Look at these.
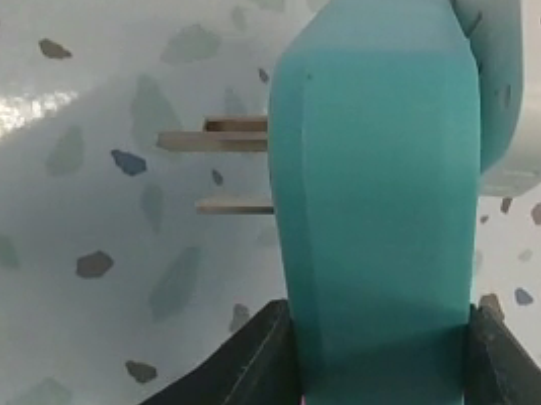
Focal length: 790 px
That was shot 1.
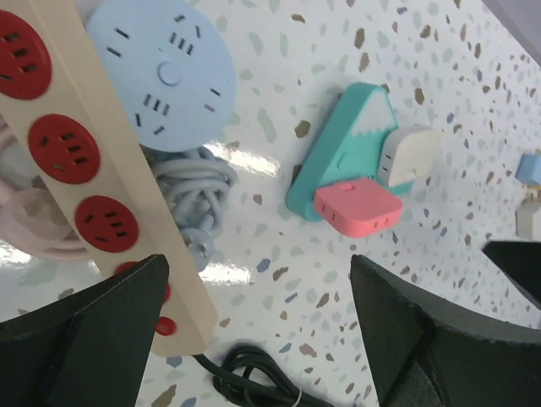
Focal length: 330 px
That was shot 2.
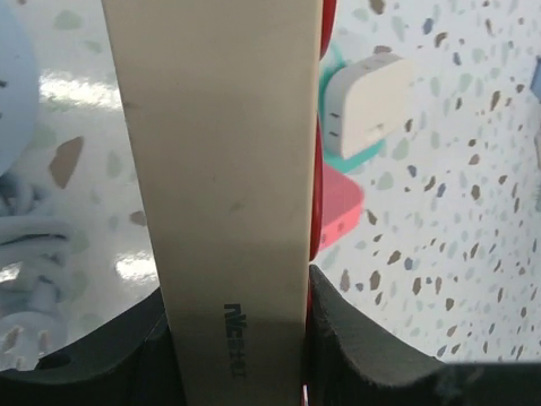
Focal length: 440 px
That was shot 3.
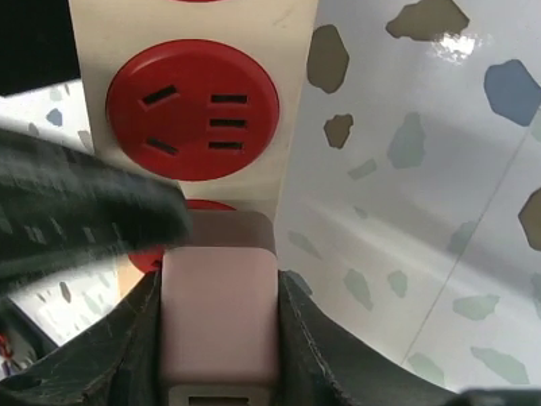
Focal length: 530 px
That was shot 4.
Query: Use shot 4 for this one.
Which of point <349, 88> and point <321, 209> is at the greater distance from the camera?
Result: Point <321, 209>.
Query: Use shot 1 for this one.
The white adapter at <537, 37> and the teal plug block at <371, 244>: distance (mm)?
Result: 57 mm.
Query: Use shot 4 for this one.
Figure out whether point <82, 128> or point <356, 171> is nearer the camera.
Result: Point <356, 171>.
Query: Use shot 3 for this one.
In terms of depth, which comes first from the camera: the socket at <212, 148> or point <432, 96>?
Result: The socket at <212, 148>.
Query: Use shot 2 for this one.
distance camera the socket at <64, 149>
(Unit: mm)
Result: 160 mm.
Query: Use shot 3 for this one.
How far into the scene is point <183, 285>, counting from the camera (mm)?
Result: 83 mm.
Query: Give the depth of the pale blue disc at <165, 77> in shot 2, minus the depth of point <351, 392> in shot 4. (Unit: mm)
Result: 142 mm.
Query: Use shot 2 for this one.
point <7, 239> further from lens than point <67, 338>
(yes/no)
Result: Yes.
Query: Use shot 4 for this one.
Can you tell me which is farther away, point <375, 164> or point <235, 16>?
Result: Point <375, 164>.
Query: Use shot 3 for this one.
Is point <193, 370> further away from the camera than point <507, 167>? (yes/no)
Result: No.
